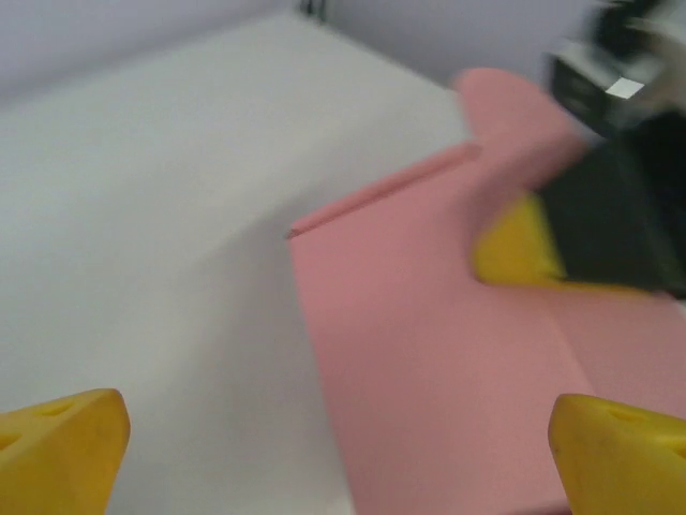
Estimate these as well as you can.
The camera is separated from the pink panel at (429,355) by 19 centimetres.
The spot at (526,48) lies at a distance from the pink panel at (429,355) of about 53 centimetres.
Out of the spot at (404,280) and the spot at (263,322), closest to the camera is the spot at (404,280).
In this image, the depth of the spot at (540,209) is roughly 16 centimetres.
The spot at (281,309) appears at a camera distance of 32 centimetres.
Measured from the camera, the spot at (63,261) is 32 centimetres away.
